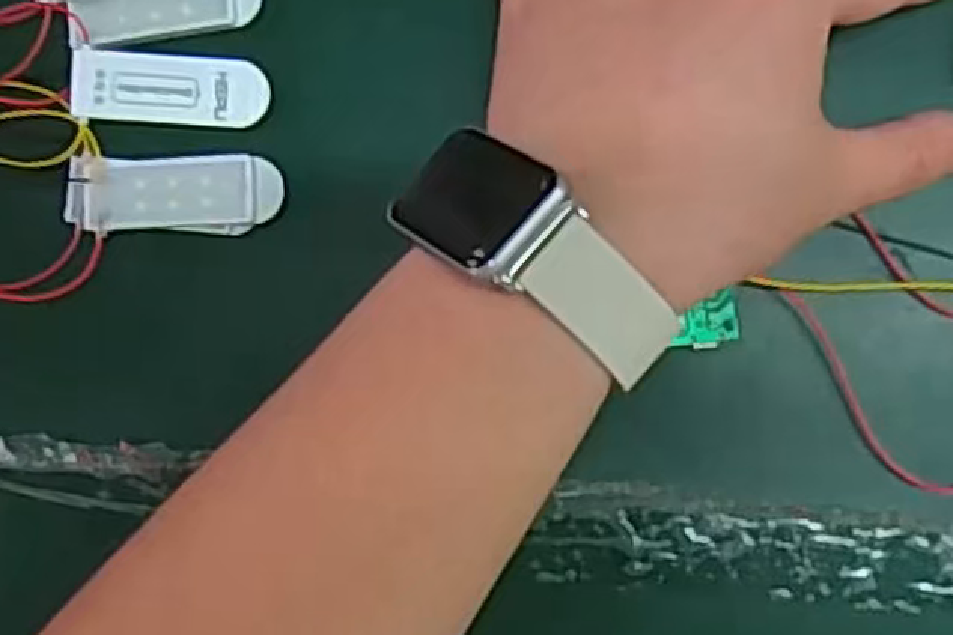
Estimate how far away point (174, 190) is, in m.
0.316
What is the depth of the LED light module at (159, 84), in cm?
32.0
